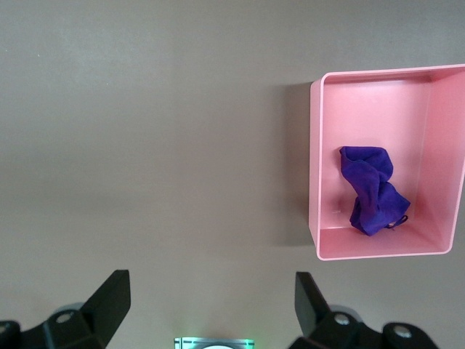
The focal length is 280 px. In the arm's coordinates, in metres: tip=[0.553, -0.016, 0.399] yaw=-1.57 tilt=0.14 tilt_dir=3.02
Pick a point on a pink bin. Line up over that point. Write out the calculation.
Pink bin: at (313, 167)
Going straight down, the gripper lands at: (230, 153)
Offset right in the picture ≈ 0.153 m
Offset up in the picture ≈ -0.020 m
Picture right, in the arm's axes = (cos(yaw), sin(yaw)) = (cos(-1.57), sin(-1.57)) = (0.001, -1.000)
Picture up, in the arm's axes = (-sin(yaw), cos(yaw)) = (1.000, 0.001)
Move = offset right * picture right + offset up * picture up = 0.153 * (0.001, -1.000) + (-0.020) * (1.000, 0.001) = (-0.020, -0.153) m
New position = tip + move = (0.553, -0.016) + (-0.020, -0.153) = (0.533, -0.169) m
Distance to move = sqrt((-0.020)^2 + (-0.153)^2) = 0.154 m
Already lined up (within 0.02 m)? 0.154 >= 0.02, so no
